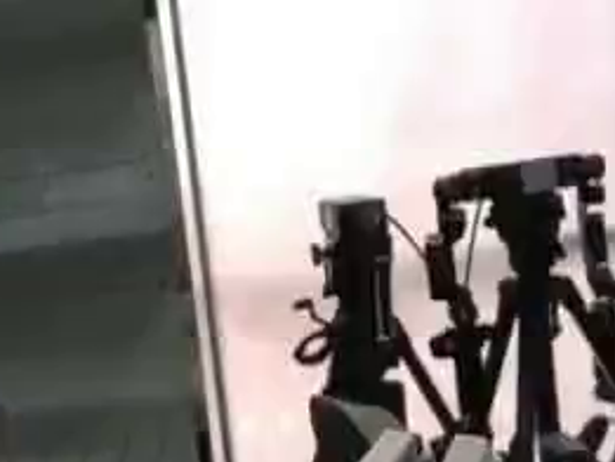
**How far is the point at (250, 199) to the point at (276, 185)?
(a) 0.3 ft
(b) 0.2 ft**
b

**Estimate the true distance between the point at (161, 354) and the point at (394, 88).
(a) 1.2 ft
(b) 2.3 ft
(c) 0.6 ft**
b

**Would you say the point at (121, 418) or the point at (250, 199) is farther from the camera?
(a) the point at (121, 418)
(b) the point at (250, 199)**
b

